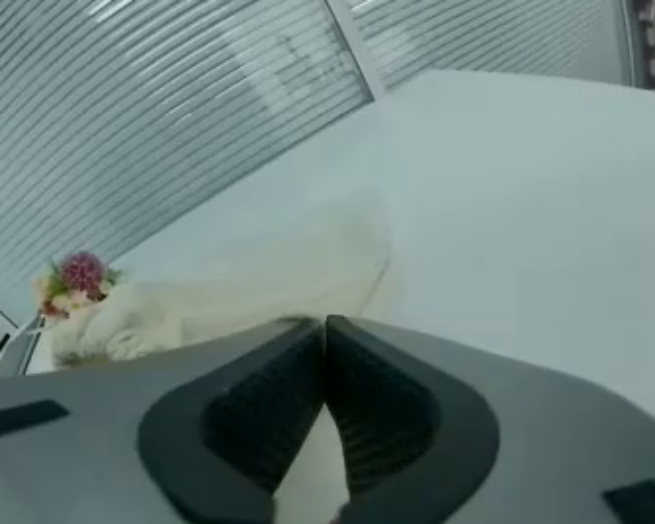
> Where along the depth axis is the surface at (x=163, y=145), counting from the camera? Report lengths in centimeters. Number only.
47
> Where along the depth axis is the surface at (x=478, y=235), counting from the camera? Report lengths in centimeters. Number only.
20
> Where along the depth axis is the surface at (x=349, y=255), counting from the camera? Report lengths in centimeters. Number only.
25
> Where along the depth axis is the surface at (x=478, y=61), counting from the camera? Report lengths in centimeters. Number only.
52
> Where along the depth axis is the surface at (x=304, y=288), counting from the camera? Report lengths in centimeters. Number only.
25
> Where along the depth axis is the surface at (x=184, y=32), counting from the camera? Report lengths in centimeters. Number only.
37
